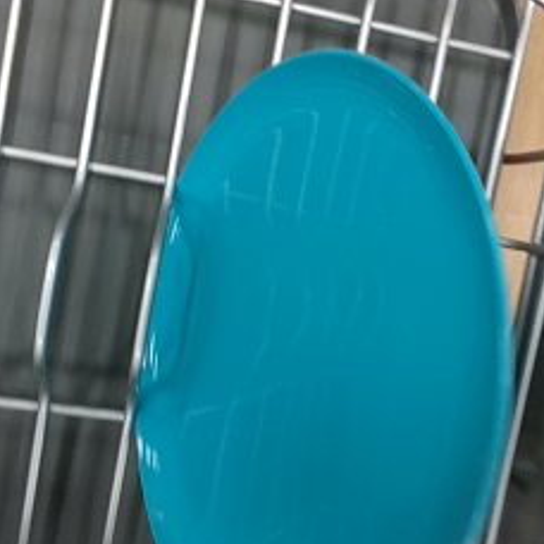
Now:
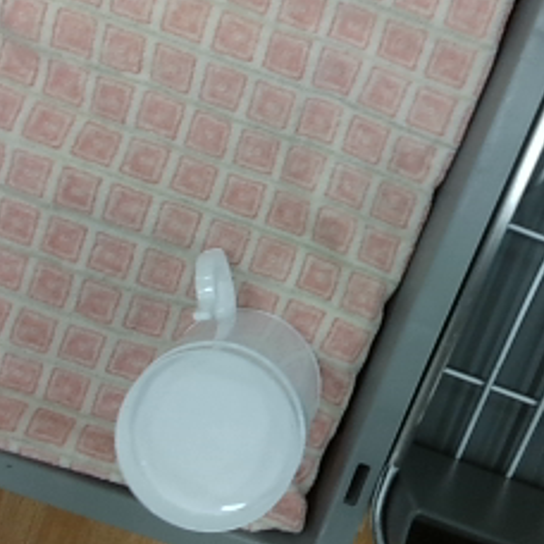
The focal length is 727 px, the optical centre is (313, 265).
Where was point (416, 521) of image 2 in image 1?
out of view
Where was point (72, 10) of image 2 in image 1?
out of view
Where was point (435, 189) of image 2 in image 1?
out of view
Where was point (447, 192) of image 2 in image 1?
out of view
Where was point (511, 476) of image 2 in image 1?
out of view
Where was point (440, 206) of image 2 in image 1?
out of view
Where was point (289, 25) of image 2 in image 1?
out of view
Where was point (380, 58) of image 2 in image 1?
out of view
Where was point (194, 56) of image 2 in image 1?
out of view
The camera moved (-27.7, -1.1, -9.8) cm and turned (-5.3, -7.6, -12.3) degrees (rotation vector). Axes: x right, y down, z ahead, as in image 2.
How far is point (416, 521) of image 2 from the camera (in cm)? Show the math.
Same point in image 1: out of view, so can't triangulate
Estimated depth ≈ 29.4 cm
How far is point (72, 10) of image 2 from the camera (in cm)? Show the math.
Same point in image 1: out of view, so can't triangulate
Estimated depth ≈ 31.2 cm
